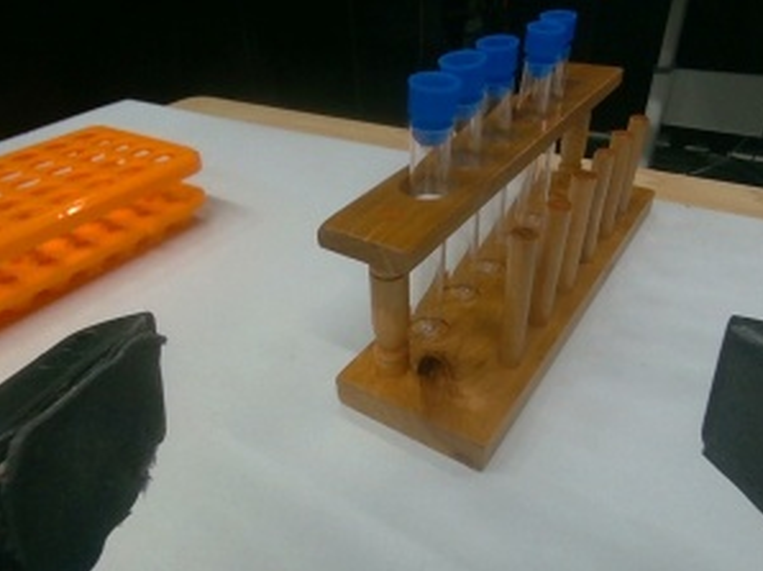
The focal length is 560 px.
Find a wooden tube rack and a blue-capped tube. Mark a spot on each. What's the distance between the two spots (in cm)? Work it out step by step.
Wooden tube rack: pixel (441, 387), depth ≈ 21.8 cm
Blue-capped tube: pixel (433, 85), depth ≈ 18.2 cm
Gap in the image plane ≈ 10.5 cm
Depth gap = 21.8 − 18.2 = 3.6 cm
Straight-line distance = √(gap in the image plane² + depth gap²) = √(10.5² + 3.6²) = 11.1 cm
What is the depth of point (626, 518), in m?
0.184
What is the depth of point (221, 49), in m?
1.553
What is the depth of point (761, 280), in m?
0.286
